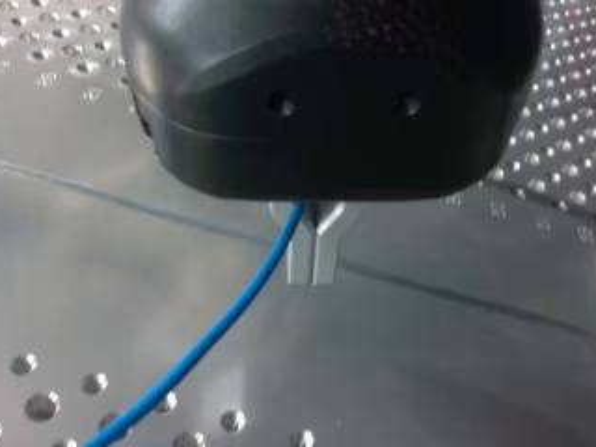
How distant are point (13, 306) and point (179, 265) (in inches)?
2.04

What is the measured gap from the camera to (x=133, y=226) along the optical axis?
0.195m

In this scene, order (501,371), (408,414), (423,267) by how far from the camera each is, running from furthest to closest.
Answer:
1. (423,267)
2. (501,371)
3. (408,414)

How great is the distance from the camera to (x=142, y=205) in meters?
0.202

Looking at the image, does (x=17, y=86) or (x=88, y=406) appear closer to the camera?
(x=88, y=406)

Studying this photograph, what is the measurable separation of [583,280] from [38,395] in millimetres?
203

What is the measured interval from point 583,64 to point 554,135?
9.7cm

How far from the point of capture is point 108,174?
0.685 feet

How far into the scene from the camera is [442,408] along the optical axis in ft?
0.578

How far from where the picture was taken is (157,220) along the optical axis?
19.9 centimetres

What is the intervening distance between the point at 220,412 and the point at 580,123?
0.258 metres

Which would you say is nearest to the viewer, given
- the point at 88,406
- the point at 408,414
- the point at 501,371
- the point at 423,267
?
the point at 88,406

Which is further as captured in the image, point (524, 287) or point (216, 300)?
point (524, 287)

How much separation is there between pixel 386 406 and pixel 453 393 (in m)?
0.024

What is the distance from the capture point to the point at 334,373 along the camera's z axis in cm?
17.5

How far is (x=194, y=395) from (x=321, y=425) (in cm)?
3.8

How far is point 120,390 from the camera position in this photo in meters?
0.154

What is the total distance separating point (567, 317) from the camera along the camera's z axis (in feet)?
0.708

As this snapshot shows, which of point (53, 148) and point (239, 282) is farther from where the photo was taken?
point (53, 148)

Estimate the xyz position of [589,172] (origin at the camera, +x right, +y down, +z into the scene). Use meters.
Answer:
(0.143, -0.025, 0.287)

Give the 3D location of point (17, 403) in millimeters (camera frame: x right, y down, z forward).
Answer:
(-74, 47, 145)

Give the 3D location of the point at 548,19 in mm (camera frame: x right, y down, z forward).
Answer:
(172, -140, 405)

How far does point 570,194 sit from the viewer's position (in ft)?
0.886
